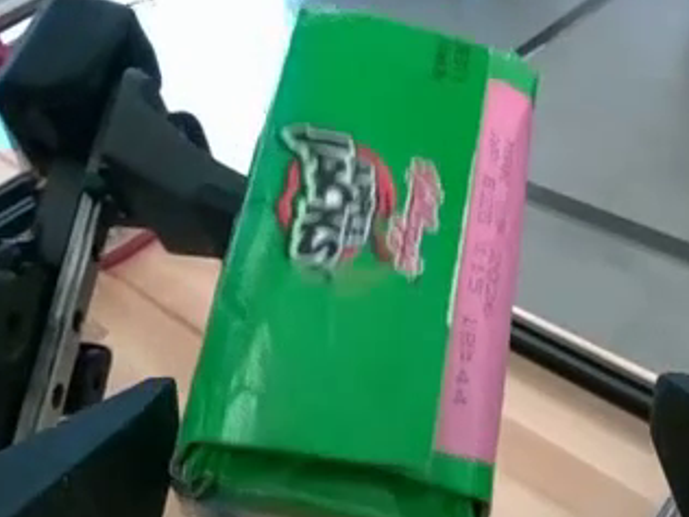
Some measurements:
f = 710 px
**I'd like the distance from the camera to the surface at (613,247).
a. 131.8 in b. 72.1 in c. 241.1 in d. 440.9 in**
b

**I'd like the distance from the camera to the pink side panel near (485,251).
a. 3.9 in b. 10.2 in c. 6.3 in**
a

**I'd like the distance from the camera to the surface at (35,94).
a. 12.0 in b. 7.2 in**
b

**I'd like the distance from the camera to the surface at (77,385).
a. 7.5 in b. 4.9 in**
a

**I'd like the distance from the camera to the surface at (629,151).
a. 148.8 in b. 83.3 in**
b

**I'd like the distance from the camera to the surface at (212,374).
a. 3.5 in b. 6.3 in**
a

